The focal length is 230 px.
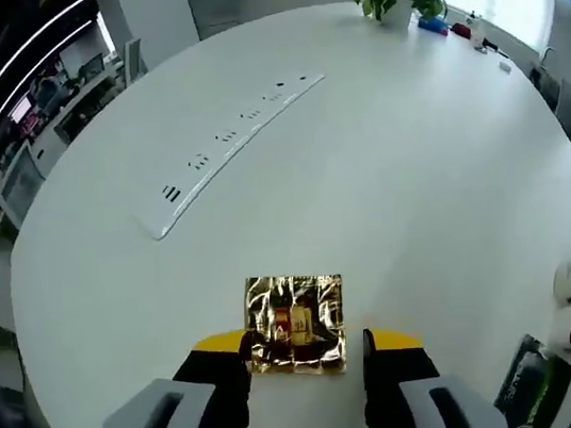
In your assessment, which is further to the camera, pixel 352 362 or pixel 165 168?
pixel 165 168

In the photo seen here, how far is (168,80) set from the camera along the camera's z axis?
401 millimetres

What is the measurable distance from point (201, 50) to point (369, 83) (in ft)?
1.735

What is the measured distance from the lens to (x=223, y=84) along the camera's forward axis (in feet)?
1.030

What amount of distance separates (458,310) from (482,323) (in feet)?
0.087

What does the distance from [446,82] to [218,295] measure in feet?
1.462

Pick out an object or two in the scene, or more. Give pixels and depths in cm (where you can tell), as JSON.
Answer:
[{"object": "round white desk", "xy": [402, 176], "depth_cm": 17.3}, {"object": "long white power strip", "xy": [234, 137], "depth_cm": 22.9}, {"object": "dark green flat pack", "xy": [535, 388]}, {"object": "crinkled square gold foil packet", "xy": [295, 322], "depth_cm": 11.5}]

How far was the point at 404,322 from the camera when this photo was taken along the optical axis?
117 mm

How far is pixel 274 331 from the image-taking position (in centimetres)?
11.4

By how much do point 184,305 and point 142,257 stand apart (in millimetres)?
68

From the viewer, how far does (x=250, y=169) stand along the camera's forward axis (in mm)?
200

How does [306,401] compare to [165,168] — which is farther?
[165,168]

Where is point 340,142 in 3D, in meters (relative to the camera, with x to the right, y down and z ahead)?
(0.051, -0.069, 0.203)

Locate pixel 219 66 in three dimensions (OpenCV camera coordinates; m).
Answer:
(-0.136, -0.300, 0.373)

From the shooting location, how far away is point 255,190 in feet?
0.614

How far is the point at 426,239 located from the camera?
0.467 feet

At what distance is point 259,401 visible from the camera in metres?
0.105

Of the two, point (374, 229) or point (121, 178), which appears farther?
point (121, 178)
